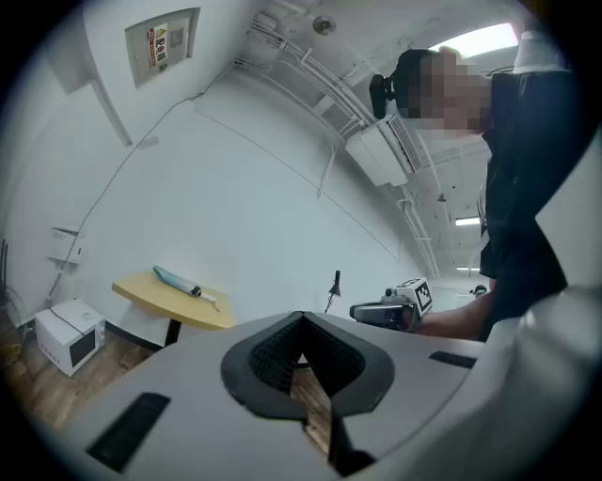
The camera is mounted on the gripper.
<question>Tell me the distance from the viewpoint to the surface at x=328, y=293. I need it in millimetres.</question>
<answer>1657 millimetres from the camera.</answer>
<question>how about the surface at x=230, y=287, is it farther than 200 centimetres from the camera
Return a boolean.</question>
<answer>false</answer>
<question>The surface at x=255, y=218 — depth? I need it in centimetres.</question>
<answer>Roughly 124.6 centimetres.</answer>
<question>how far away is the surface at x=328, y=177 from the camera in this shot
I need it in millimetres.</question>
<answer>Estimated at 1773 millimetres.</answer>
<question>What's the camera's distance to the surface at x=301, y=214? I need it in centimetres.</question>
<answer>About 151.2 centimetres from the camera.</answer>
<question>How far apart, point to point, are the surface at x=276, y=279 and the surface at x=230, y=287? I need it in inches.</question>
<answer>Roughly 16.5 inches in a straight line.</answer>
